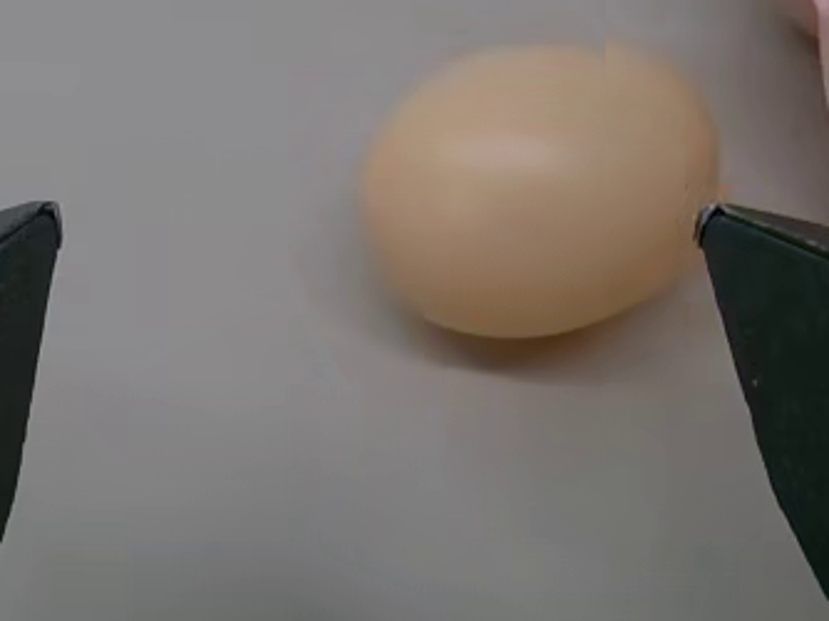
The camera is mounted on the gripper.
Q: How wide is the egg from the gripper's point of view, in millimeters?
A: Around 43 mm.
